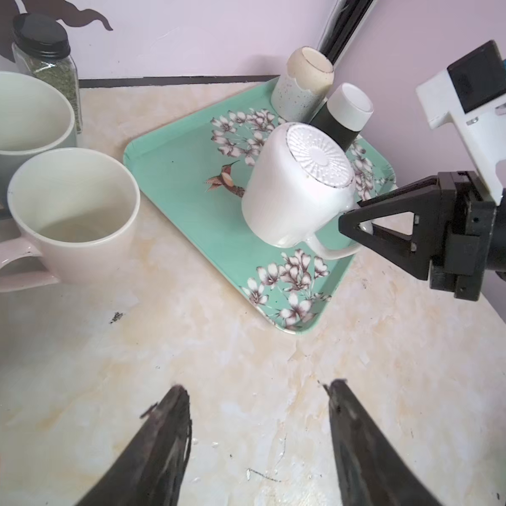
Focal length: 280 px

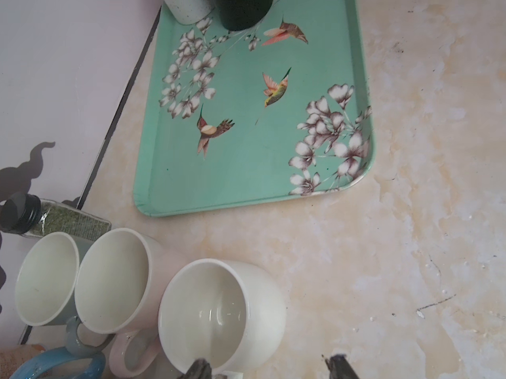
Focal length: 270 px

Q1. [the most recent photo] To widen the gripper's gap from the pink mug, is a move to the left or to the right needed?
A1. right

